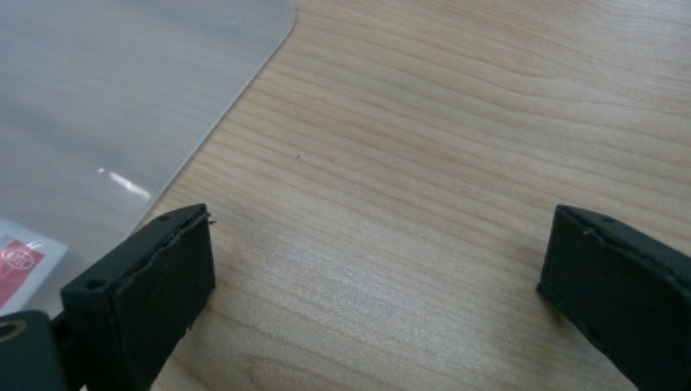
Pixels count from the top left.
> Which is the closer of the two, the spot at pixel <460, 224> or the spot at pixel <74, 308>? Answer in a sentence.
The spot at pixel <74, 308> is closer.
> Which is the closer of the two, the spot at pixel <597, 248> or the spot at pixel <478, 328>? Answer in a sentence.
The spot at pixel <597, 248> is closer.
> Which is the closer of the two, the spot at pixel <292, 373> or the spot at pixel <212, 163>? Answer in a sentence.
The spot at pixel <292, 373> is closer.
